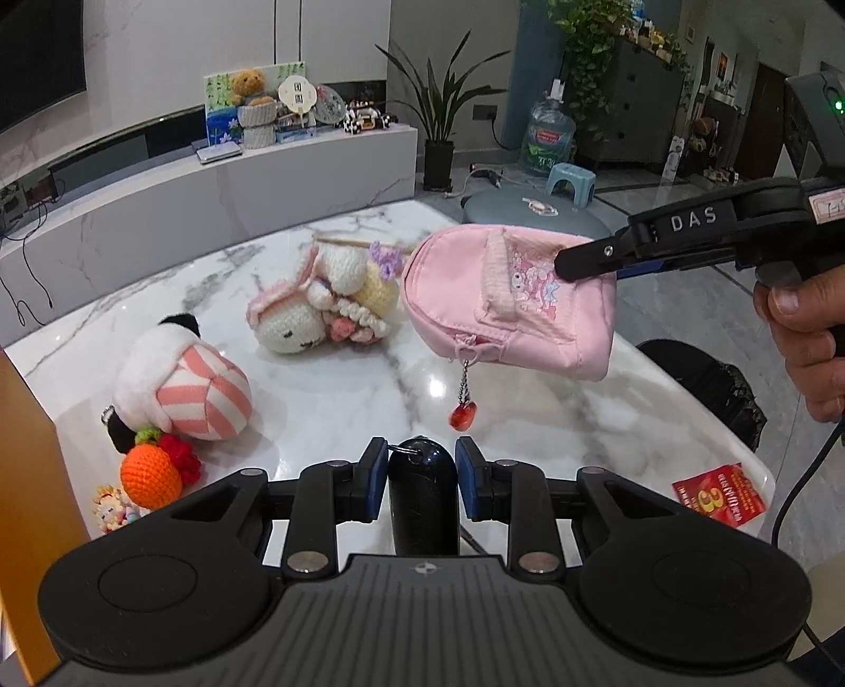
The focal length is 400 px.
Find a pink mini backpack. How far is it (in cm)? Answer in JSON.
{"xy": [482, 291], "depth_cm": 20.4}
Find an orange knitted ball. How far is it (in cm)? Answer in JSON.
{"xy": [151, 480], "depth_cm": 17.9}
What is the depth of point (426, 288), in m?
0.212
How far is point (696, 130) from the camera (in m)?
3.040
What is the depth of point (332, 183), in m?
1.322
